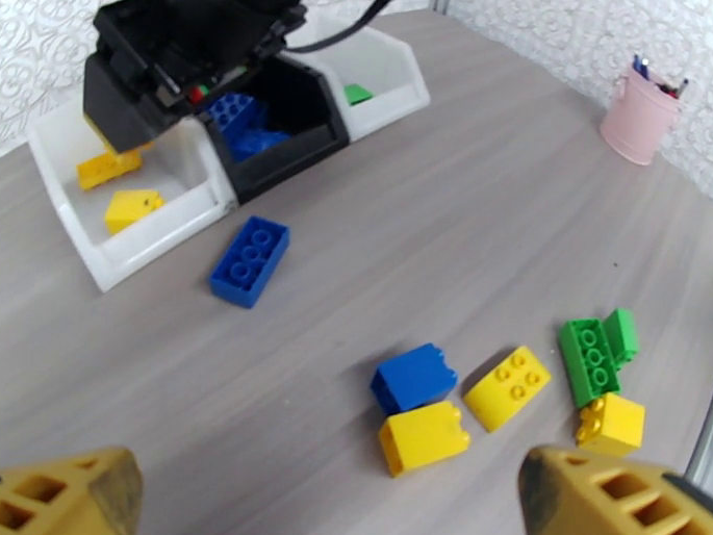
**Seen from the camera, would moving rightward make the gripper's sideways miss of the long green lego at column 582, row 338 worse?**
No

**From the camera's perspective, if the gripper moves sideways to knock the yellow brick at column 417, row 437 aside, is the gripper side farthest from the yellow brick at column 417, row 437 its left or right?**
Left

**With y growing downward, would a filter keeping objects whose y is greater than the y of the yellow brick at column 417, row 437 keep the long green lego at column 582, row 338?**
No

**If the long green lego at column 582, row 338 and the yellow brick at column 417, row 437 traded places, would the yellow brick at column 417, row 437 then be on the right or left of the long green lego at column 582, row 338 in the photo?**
Right

